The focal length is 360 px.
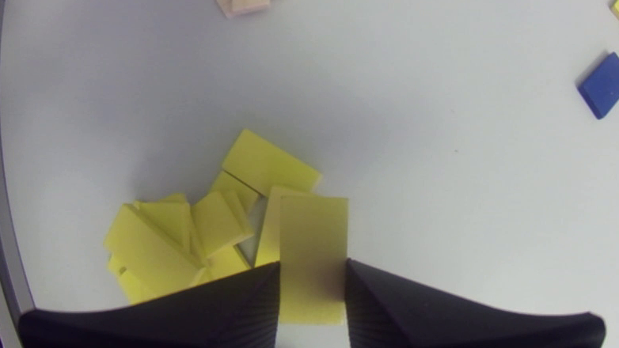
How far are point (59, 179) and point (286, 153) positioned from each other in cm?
14.4

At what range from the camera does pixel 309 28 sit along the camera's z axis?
0.171m

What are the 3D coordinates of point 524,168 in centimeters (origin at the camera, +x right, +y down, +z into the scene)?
(10.1, -0.3, 14.9)

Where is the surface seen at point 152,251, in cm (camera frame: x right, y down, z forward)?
(-6.4, 3.1, 13.5)

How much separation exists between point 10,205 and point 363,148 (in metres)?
0.236

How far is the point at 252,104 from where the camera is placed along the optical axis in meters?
0.170

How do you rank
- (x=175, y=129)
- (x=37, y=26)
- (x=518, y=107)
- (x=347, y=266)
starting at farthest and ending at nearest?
(x=37, y=26) > (x=175, y=129) > (x=518, y=107) > (x=347, y=266)

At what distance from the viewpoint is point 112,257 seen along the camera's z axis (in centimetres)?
16.7

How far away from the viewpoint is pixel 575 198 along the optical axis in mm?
143

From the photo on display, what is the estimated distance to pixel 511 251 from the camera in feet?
0.477

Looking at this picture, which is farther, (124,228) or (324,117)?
(324,117)

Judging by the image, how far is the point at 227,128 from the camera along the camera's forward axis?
17.0cm

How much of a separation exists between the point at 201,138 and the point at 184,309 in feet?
0.375

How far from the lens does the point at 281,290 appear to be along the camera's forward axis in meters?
0.128

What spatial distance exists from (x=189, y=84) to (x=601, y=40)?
0.235 metres

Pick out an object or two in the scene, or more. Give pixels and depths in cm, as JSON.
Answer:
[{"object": "yellow brick", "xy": [313, 257], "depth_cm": 12.8}]

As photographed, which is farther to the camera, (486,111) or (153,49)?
(153,49)

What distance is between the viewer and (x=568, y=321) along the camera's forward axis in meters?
0.047
